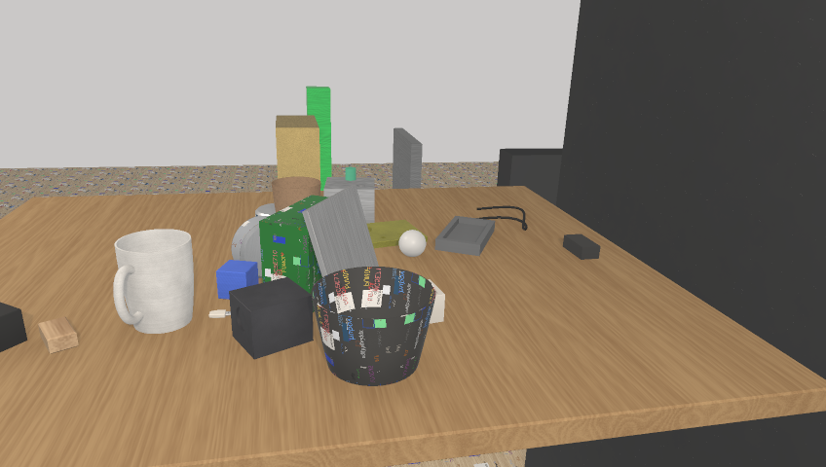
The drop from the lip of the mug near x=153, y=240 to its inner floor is 3.8 inches.
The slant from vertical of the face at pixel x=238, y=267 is 89°.
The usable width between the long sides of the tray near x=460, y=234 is 2.2 inches.
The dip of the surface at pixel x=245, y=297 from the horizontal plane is 0°.
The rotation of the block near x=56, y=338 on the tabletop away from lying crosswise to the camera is 48°.
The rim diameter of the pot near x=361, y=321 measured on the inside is 4.9 inches.
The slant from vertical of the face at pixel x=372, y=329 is 9°.
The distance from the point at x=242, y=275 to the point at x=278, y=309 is 5.6 inches.
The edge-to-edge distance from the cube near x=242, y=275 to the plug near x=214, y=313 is 1.4 inches.
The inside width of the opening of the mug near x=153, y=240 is 3.0 inches.
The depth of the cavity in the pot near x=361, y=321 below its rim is 3.2 inches.
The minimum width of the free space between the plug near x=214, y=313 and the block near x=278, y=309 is 1.8 inches.
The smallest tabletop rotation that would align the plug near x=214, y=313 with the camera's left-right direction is 12°.
